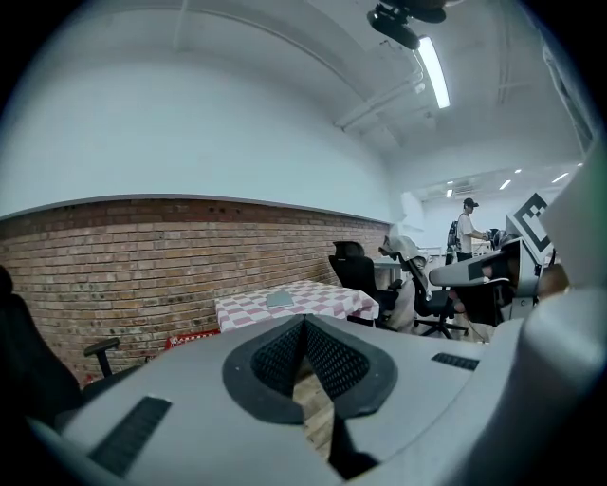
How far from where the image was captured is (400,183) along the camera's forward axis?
2.614 m

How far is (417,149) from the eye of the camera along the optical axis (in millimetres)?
2243

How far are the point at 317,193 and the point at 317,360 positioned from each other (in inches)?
54.88

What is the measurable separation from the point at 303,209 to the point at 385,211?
1.958m

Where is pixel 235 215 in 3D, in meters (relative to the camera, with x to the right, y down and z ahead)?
(-0.497, -0.207, 1.001)

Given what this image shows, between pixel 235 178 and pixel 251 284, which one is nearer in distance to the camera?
pixel 235 178

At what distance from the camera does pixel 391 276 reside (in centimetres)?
265.0

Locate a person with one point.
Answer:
(465, 229)

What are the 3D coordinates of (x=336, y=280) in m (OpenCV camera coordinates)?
(0.393, 0.431, 1.626)

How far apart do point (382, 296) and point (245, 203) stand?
153.6cm

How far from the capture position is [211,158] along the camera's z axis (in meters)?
0.772

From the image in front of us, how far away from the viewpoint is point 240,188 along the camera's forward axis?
899mm

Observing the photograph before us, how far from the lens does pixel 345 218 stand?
1828 millimetres

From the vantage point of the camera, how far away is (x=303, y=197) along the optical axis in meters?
1.241

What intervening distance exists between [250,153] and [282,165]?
0.278 meters

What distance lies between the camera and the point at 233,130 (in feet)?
2.817

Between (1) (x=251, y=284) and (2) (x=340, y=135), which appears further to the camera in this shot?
(2) (x=340, y=135)

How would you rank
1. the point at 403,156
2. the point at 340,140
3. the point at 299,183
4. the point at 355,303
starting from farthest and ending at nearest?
the point at 403,156 > the point at 340,140 > the point at 299,183 > the point at 355,303
